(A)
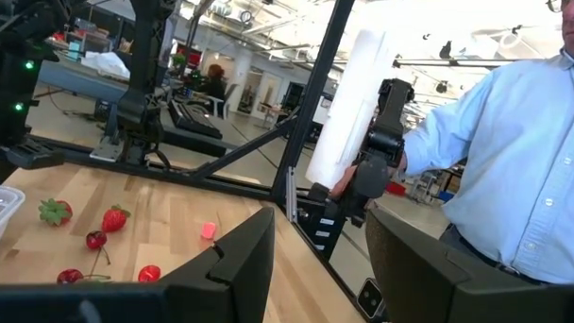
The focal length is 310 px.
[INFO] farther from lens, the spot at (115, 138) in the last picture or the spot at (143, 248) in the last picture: The spot at (115, 138) in the last picture.
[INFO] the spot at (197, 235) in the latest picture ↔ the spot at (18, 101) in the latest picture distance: 0.312 m.
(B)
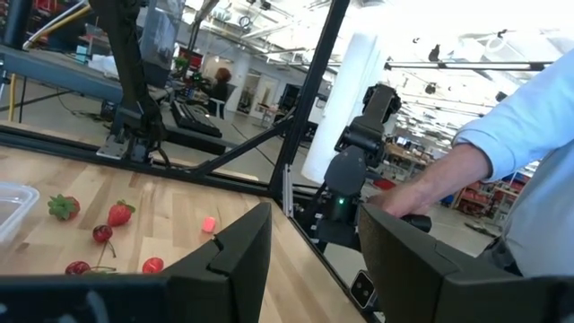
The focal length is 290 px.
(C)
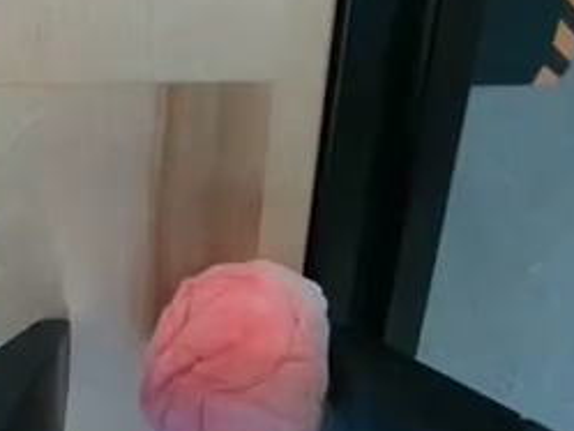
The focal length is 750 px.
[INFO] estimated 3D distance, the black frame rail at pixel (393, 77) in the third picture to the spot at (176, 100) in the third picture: 0.031 m.
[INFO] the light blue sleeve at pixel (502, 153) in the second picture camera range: 0.449 m.
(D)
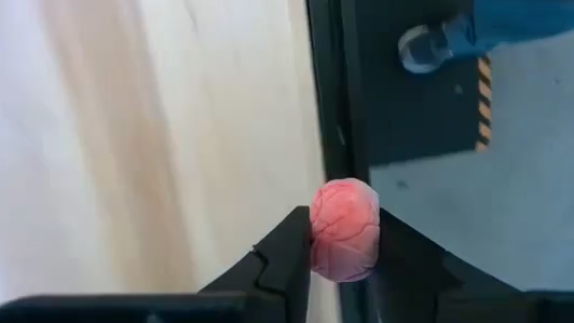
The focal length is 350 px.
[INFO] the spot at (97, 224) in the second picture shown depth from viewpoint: 0.436 m.
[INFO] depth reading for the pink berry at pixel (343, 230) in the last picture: 0.090 m.
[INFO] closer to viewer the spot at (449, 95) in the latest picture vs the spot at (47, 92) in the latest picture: The spot at (47, 92) in the latest picture.
